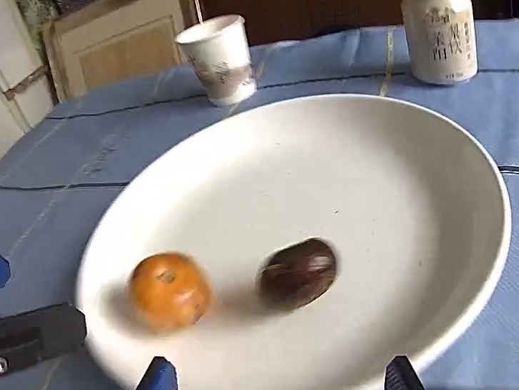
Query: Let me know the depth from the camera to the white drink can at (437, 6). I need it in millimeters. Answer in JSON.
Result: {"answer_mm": 312}
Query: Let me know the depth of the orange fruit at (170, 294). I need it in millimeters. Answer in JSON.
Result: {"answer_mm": 223}
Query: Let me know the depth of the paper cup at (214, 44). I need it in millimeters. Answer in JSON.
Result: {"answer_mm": 400}
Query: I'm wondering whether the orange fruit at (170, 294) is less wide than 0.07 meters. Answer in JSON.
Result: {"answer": true}
